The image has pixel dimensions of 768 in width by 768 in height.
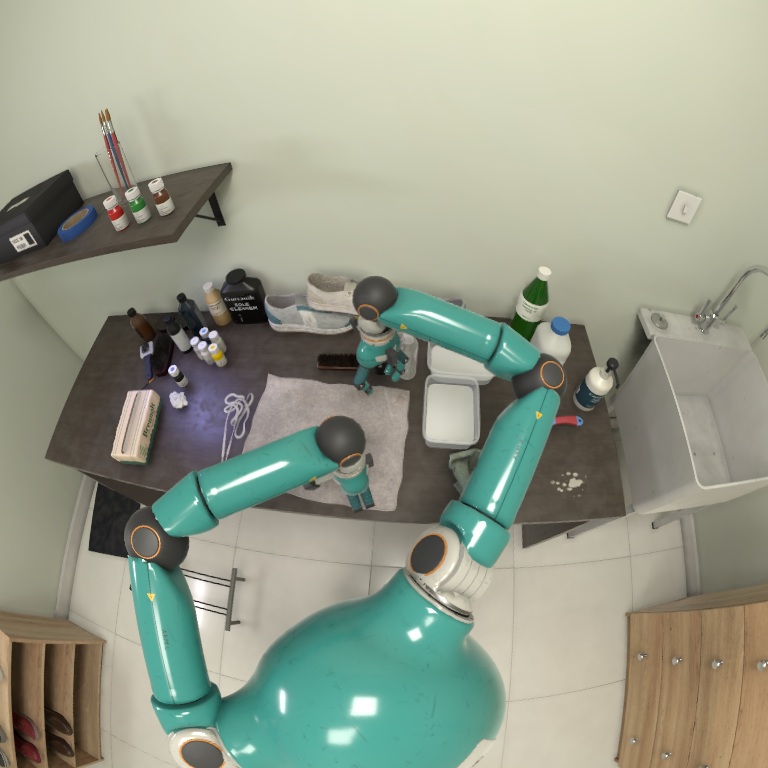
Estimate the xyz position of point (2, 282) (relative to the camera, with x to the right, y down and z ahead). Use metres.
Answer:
(-1.606, -0.427, 0.907)

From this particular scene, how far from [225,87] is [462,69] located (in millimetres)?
472

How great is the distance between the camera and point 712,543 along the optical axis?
1.100 meters

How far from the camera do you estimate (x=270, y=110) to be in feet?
1.930

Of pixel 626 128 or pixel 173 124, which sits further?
pixel 173 124

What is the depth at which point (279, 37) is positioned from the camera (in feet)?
1.476

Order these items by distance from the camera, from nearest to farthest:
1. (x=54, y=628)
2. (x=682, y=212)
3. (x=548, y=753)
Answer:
1. (x=682, y=212)
2. (x=548, y=753)
3. (x=54, y=628)

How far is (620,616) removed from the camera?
1.174 m

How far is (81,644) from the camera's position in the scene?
1045mm

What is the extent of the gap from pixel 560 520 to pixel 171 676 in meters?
0.818

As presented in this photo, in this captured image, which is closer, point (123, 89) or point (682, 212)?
point (123, 89)

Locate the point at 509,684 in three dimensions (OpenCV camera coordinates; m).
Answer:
(0.508, 1.215, 1.080)

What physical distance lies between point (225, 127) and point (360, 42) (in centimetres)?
34.2

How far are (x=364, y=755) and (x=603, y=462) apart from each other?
0.839 metres

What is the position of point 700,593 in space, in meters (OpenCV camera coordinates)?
(1.491, 0.987, 1.073)

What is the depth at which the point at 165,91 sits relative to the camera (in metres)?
0.514

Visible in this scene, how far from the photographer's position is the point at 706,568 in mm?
1093

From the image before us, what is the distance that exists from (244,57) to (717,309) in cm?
144.7

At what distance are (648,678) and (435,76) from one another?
1997 mm

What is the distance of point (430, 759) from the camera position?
0.284 m

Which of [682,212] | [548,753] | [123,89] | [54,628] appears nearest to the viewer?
[123,89]

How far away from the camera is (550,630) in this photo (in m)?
1.189

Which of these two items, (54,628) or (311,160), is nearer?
(311,160)
